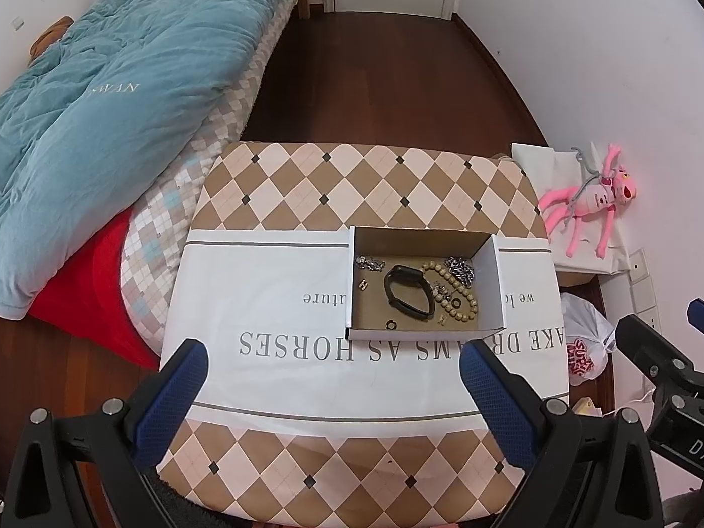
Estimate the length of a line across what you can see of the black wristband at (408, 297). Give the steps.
True span ≈ 5.6 cm
Edges: (404, 313), (416, 268)
Span in the image = √((416 − 404)² + (313 − 268)²) = 47 px
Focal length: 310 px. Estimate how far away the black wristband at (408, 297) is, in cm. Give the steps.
Depth = focal length × true span ÷ span in the image = 310 × 5.6 ÷ 47 = 36.9 cm
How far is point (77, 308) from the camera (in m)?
0.383
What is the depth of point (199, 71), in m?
0.432
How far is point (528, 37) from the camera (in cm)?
92.5
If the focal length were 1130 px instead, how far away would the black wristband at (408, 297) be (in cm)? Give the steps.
Depth = focal length × true span ÷ span in the image = 1130 × 5.6 ÷ 47 = 134.6 cm
